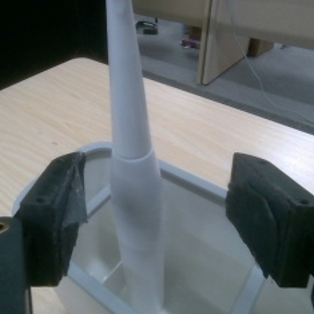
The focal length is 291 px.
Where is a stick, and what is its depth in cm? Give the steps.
Position in the image: (131, 159)
Edges: (111, 154), (154, 152)
Size in pixels = √((154 − 111)² + (154 − 152)²) = 43 px
Actual size ≈ 1.7 cm
Distance = focal length × actual size ÷ size in pixels = 291 × 1.7 ÷ 43 = 11.5 cm
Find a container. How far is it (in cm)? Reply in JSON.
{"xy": [195, 181], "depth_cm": 15.6}
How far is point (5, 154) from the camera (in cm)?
35.4
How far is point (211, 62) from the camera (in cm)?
197.5
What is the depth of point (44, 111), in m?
0.42
